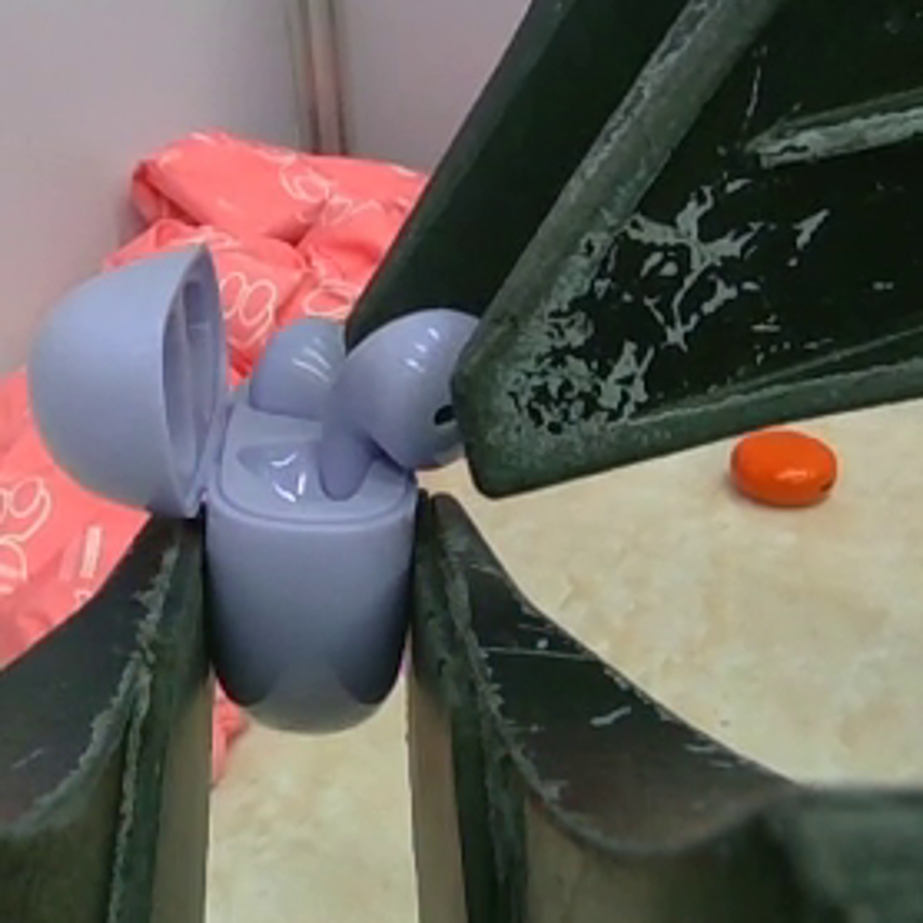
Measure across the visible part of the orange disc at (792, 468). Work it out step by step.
Actual size: about 4.7 cm
Edge pixels: (732, 468), (835, 468)
Size in the image = 835 - 732 = 103 px
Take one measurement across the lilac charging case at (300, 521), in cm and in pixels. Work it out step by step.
Actual size: about 4.7 cm
Edge pixels: (118, 271), (401, 660)
Size in the image = sqrt((401 - 118)^2 + (660 - 271)^2) = 481 px
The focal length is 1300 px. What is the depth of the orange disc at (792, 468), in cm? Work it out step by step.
Depth = focal length * actual size / size in the image = 1300 * 4.7 / 103 = 59.3 cm
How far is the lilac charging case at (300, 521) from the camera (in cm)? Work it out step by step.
Depth = focal length * actual size / size in the image = 1300 * 4.7 / 481 = 12.7 cm
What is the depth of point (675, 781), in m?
0.075
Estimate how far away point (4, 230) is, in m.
0.795
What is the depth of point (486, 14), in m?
0.876
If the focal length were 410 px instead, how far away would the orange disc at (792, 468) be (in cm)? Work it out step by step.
Depth = focal length * actual size / size in the image = 410 * 4.7 / 103 = 18.7 cm
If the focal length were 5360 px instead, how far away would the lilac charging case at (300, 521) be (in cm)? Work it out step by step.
Depth = focal length * actual size / size in the image = 5360 * 4.7 / 481 = 52.4 cm
